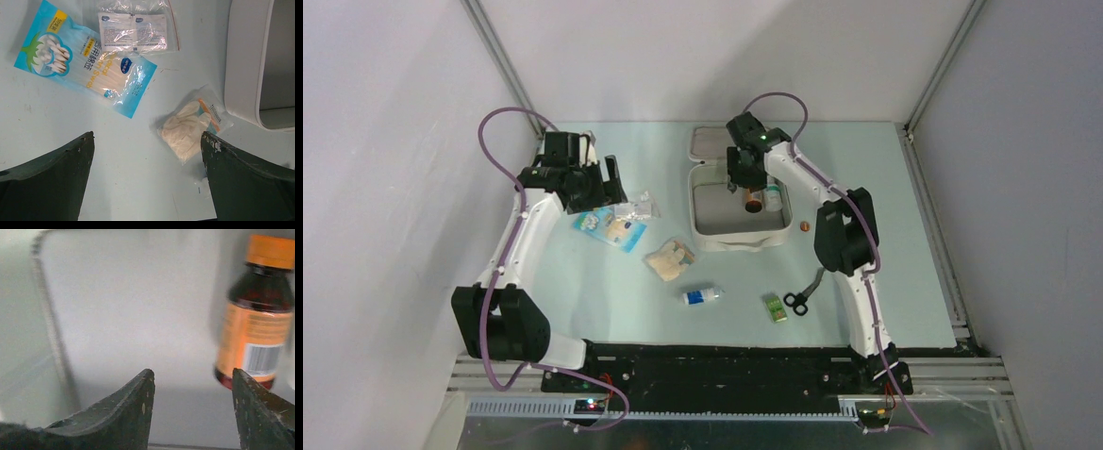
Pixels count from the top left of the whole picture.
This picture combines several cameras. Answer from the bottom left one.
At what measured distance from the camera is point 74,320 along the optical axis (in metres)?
0.239

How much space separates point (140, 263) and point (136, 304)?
0.105 ft

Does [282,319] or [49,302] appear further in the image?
[49,302]

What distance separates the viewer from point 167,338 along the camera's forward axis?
8.69 inches

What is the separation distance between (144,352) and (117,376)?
0.037m

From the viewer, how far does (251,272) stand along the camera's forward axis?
0.500ft

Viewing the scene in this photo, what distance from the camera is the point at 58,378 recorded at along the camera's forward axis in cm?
25.3

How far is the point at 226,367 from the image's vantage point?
0.564 feet

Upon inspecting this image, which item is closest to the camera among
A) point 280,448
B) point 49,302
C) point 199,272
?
point 280,448

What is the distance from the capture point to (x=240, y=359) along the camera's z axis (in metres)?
0.162

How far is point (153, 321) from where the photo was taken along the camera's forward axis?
0.219m

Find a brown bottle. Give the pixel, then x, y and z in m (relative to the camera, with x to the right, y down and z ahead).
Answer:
(256, 312), at (0.064, -0.016, 0.147)

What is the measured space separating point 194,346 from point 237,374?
0.298ft

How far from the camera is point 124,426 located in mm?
85

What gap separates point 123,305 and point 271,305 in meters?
0.119

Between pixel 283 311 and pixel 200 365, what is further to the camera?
pixel 200 365

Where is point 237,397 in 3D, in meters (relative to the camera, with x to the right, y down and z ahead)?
(0.043, 0.028, 0.121)

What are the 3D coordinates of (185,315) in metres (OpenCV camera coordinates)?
(0.031, -0.020, 0.209)
